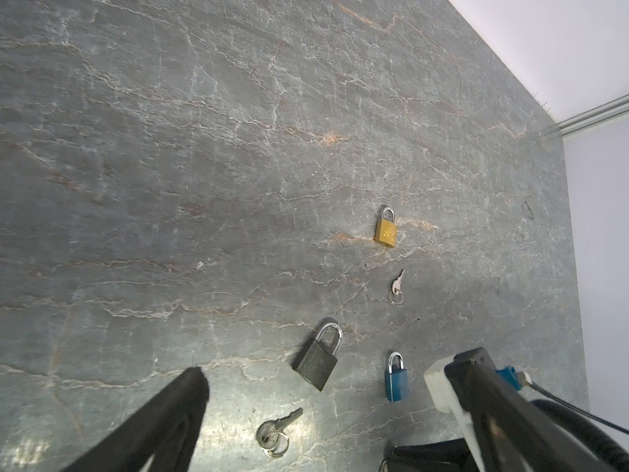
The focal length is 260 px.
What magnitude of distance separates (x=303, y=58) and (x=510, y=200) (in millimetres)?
428

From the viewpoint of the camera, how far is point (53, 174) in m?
0.175

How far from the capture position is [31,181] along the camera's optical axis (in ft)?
0.557

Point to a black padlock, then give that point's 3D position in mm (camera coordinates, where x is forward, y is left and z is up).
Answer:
(319, 359), at (229, -5, -99)

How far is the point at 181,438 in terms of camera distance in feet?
0.285

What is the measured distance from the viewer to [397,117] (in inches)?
13.40

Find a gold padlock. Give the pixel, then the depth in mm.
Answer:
[386, 233], 290 mm

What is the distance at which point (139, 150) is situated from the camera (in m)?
0.198

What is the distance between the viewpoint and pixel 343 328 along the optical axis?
0.258 meters

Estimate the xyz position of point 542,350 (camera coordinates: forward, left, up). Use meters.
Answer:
(0.446, -0.403, -0.189)

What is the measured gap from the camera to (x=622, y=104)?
594mm

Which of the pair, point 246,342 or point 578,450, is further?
point 246,342

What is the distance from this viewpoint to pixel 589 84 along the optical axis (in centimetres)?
58.4

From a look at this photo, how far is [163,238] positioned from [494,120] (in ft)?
1.851

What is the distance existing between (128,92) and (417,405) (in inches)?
14.98

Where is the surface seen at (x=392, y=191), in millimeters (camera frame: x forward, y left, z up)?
(317, -96, 51)

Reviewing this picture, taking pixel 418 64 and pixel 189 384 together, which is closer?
pixel 189 384

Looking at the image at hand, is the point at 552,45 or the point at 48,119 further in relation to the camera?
the point at 552,45

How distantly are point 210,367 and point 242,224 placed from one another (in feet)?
0.339
